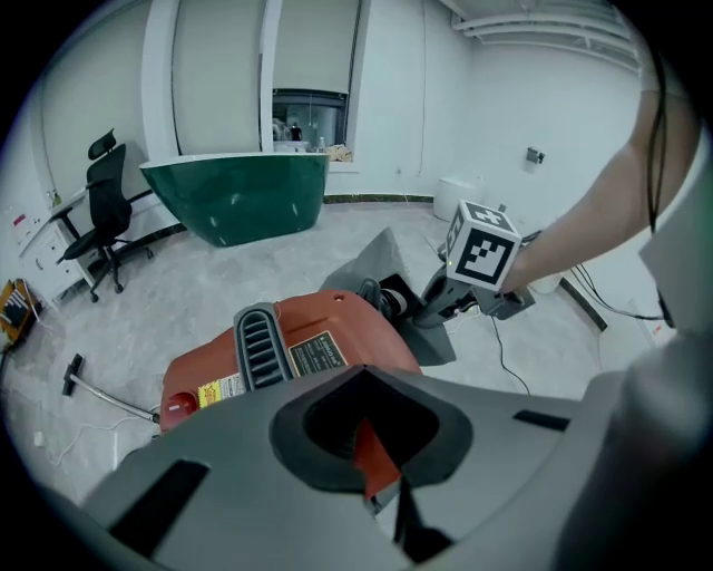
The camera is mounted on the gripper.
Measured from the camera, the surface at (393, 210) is 5.8 ft away.
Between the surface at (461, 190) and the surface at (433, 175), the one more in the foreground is the surface at (461, 190).
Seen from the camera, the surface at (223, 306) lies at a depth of 2.1 ft.
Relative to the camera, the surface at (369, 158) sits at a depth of 5.2 ft.
